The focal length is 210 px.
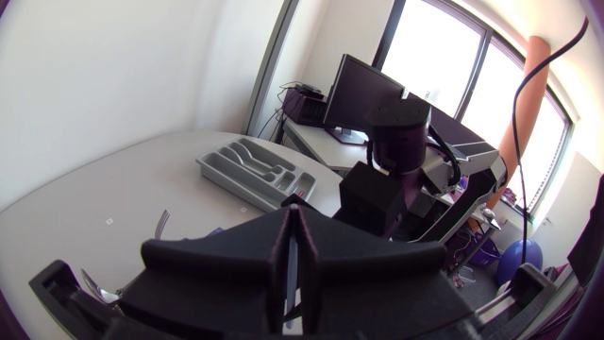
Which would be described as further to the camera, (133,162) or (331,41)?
(331,41)

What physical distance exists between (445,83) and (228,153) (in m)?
2.23

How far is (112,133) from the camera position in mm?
535

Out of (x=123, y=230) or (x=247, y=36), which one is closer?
(x=123, y=230)

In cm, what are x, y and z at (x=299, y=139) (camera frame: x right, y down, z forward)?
(4.0, -9.0, 130.0)

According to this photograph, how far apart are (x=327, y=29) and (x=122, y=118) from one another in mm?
2009

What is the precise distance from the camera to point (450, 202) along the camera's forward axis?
1181 mm

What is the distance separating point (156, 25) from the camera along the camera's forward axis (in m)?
0.51

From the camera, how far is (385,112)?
0.18 metres

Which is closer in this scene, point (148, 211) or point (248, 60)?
point (148, 211)

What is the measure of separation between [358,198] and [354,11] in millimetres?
2244

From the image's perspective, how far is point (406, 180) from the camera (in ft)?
0.62

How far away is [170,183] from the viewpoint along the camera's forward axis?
0.56m

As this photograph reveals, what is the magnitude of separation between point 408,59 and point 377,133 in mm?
2225

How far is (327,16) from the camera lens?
1858 mm

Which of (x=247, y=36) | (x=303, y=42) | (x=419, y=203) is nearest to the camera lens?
(x=247, y=36)

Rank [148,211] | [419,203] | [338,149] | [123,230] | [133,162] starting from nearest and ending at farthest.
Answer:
[123,230] < [148,211] < [133,162] < [338,149] < [419,203]

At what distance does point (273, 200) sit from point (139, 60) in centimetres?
65.1

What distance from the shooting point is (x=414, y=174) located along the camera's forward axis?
0.618ft

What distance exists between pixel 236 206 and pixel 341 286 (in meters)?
0.59

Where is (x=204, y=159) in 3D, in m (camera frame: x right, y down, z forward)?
(-0.285, 0.016, 0.647)

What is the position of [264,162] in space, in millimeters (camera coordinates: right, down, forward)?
(-113, 35, 851)

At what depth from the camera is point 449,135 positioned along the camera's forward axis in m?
1.45
